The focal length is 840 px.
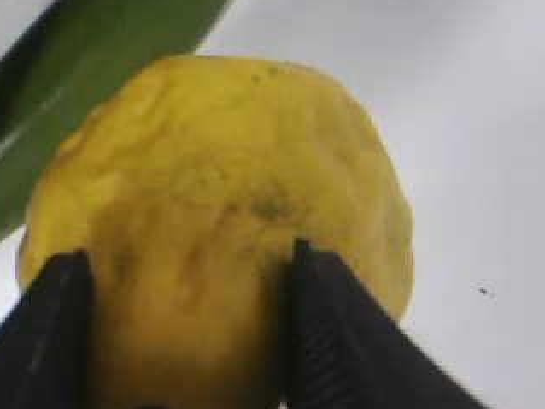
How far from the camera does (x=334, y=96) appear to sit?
151 mm

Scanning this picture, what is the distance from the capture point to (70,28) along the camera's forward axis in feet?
0.875

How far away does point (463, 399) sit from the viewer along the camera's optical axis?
8.5cm

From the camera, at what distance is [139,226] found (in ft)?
0.387

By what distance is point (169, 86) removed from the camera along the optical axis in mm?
141

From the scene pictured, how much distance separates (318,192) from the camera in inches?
5.20

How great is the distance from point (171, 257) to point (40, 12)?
0.222 meters

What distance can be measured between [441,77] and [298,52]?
5.4 cm

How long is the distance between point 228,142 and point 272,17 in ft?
0.635

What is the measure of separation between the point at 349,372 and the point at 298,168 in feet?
0.159

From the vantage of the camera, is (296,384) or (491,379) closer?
(296,384)

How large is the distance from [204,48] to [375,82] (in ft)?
0.216

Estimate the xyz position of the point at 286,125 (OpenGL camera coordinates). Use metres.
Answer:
(0.002, 0.013, -0.136)

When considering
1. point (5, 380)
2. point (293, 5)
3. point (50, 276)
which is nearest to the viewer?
point (5, 380)

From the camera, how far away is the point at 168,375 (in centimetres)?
10.8

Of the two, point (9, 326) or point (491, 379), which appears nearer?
point (9, 326)

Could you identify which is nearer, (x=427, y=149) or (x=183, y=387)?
(x=183, y=387)

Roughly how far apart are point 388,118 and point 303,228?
0.653 feet

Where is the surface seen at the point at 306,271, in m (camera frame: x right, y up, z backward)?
(0.004, -0.009, -0.111)

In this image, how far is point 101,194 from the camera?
0.411 feet

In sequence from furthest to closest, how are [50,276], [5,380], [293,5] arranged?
[293,5]
[50,276]
[5,380]

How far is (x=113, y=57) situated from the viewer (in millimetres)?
266

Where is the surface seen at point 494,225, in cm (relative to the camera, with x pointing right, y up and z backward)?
(8.3, -0.7, -32.5)
